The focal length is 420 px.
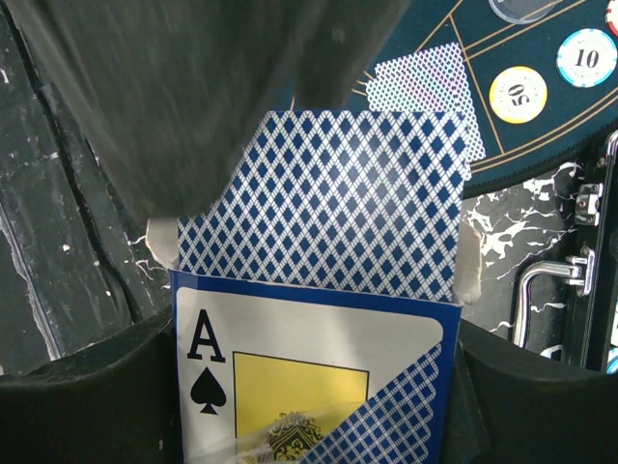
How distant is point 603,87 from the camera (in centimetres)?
29.5

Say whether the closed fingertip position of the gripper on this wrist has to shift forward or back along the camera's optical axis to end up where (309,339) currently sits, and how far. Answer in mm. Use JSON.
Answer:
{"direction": "back", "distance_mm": 61}

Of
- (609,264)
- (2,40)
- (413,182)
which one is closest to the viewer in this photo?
(413,182)

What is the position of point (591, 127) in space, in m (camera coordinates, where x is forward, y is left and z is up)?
(0.298, -0.203, 0.075)

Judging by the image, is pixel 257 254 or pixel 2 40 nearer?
pixel 257 254

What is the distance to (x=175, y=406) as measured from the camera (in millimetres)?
99

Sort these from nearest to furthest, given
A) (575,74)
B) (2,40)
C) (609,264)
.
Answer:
(609,264) → (575,74) → (2,40)

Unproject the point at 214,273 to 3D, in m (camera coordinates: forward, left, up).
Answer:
(0.092, 0.021, -0.009)

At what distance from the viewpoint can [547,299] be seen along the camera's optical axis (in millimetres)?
315

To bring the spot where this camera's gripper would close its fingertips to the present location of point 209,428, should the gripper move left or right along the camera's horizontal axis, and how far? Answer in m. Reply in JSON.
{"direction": "left", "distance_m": 0.022}

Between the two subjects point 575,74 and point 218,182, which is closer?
point 218,182

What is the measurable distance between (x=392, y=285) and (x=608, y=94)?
30.9 cm

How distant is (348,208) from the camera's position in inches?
3.32

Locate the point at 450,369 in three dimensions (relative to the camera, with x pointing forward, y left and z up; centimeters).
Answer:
(8.4, -2.9, -2.8)

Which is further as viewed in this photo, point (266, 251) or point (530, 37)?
point (530, 37)

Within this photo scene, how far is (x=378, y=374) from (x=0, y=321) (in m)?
0.394

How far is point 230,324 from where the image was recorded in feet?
0.303

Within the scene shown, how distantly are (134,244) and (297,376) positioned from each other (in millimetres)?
292

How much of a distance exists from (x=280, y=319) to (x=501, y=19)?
307 mm

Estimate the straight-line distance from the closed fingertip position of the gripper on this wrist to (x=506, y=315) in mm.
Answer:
233

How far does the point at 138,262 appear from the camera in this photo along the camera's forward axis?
34.5cm

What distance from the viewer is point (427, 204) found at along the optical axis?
81mm

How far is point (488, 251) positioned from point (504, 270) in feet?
0.062

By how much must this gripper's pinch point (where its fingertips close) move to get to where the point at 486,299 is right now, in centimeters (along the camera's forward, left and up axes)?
(17.1, -13.7, -3.1)

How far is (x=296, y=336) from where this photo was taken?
0.089m

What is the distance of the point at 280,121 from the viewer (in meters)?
0.086

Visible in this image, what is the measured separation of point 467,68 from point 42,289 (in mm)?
386
